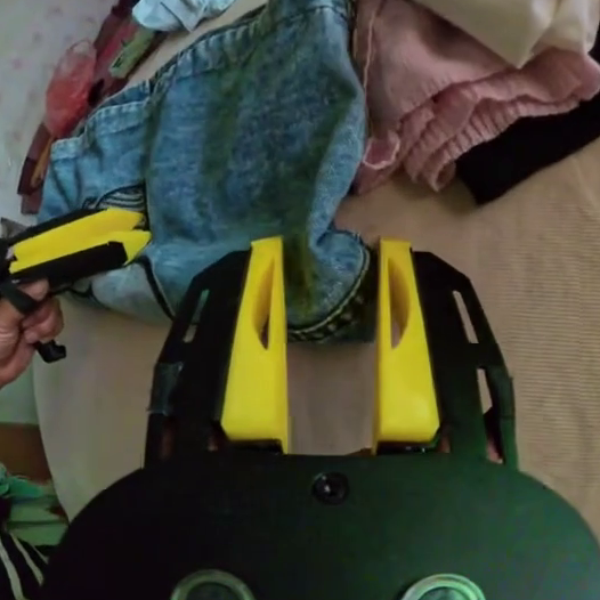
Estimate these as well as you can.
- the spot at pixel 427,144 vs the spot at pixel 338,406 farther: The spot at pixel 338,406.
- estimated depth of the spot at pixel 197,64: 24.5 centimetres.
- larger camera distance the spot at pixel 439,104 or the spot at pixel 343,475: The spot at pixel 439,104.
